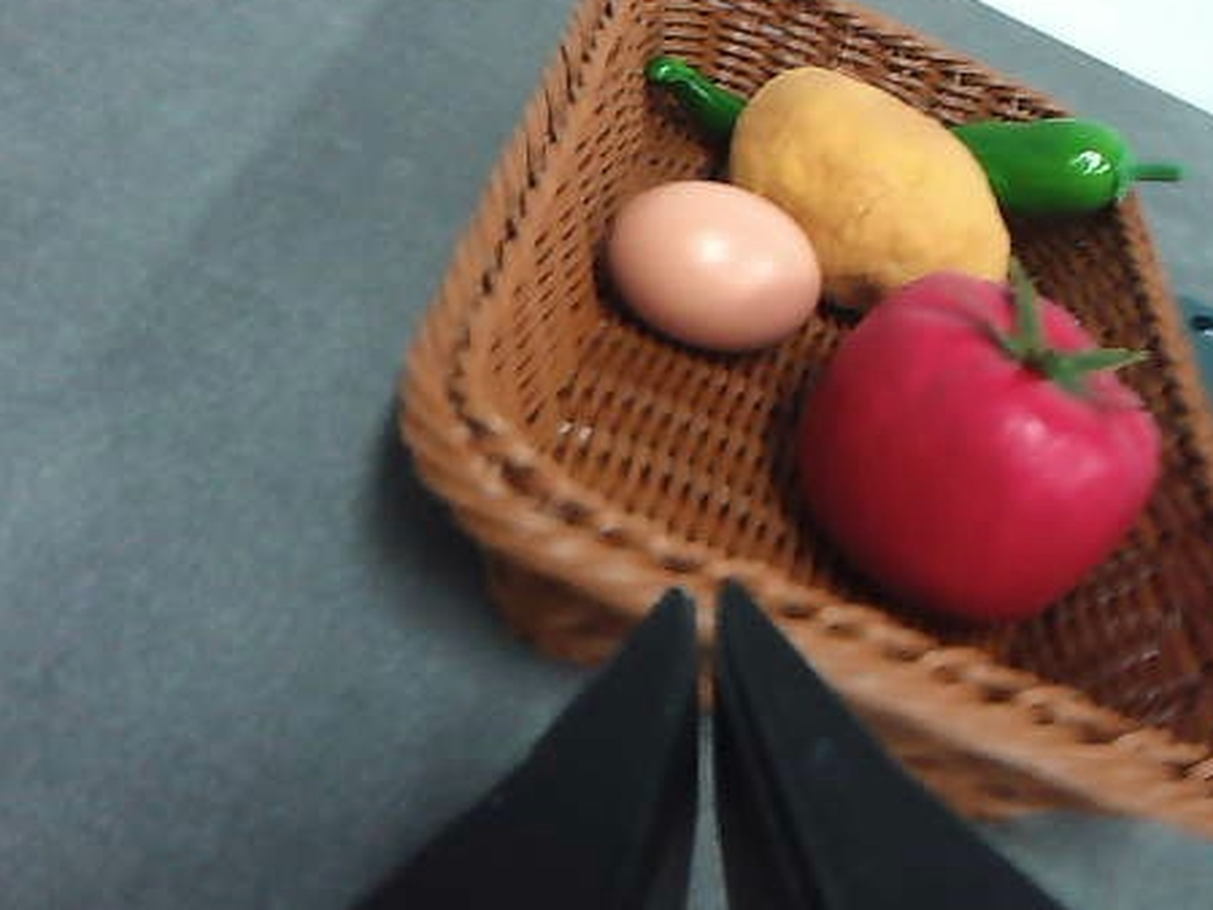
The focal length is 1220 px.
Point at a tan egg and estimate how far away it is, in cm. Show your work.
Position in the image: (714, 263)
Edge pixels: (614, 217), (810, 315)
Size in pixels = √((810 - 614)² + (315 - 217)²) = 219 px
True size ≈ 5.9 cm
Distance = focal length · true size / size in pixels = 1220 · 5.9 / 219 = 32.9 cm
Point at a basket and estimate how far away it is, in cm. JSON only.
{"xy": [530, 463], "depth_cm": 20.6}
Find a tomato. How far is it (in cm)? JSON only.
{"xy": [982, 452], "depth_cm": 25.7}
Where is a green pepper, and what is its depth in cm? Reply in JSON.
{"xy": [1052, 163], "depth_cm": 40.0}
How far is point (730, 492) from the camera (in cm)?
30.2
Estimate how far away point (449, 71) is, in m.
0.407
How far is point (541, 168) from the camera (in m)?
0.275
